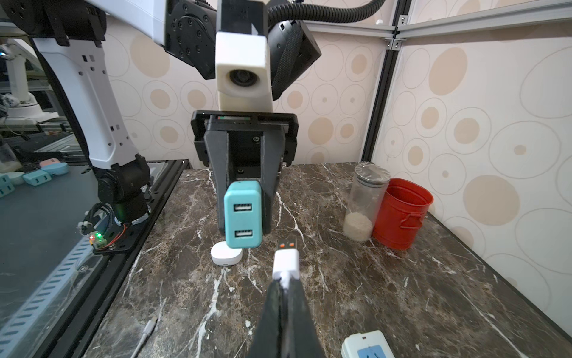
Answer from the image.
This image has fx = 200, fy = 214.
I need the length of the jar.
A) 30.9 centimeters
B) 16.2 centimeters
B)
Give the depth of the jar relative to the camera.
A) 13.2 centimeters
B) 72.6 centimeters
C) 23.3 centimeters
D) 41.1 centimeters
D)
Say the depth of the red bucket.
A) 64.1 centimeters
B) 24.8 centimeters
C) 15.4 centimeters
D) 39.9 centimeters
D)
